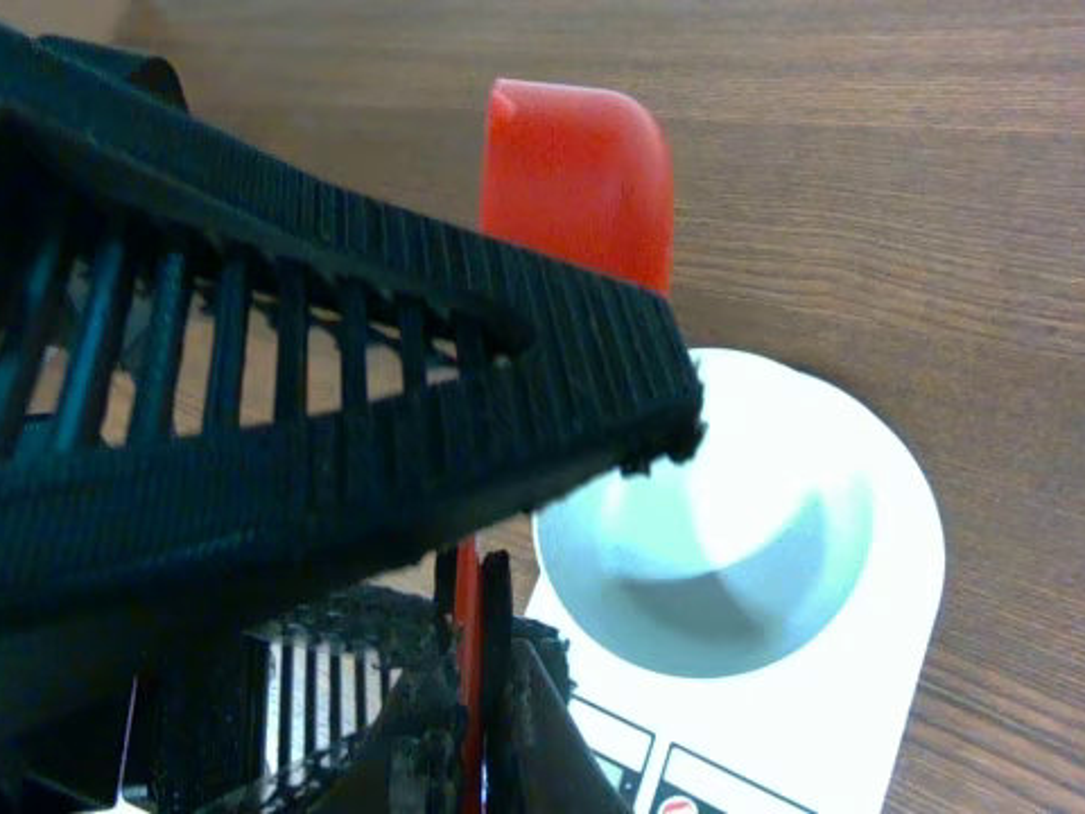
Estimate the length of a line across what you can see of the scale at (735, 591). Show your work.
Actual size ≈ 14.6 cm
Edge pixels: (544, 571), (938, 600)
Apparent size = √((938 − 544)² + (600 − 571)²) = 395 px
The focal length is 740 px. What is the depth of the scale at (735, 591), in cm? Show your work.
Distance from the camera = focal length × actual size ÷ apparent size = 740 × 14.6 ÷ 395 = 27.4 cm
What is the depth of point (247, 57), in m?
0.670
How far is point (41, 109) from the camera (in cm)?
5.7
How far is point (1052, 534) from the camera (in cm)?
27.9
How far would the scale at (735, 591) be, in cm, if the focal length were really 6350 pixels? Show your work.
Distance from the camera = focal length × actual size ÷ apparent size = 6350 × 14.6 ÷ 395 = 234.7 cm
